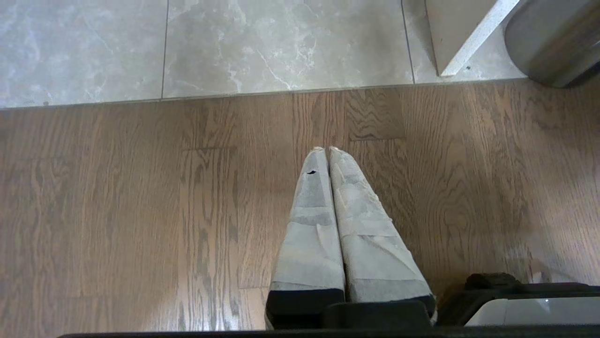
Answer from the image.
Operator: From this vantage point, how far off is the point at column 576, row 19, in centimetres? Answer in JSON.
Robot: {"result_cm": 57.7}
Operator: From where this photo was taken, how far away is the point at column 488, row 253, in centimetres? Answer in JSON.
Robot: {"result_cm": 64.2}
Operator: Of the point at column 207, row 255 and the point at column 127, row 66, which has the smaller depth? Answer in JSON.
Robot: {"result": "point at column 207, row 255"}
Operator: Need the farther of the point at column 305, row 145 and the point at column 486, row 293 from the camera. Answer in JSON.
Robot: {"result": "point at column 305, row 145"}
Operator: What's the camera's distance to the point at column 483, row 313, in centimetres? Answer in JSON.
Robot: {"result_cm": 38.6}
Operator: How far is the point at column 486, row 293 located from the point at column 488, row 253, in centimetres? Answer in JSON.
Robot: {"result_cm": 28.8}
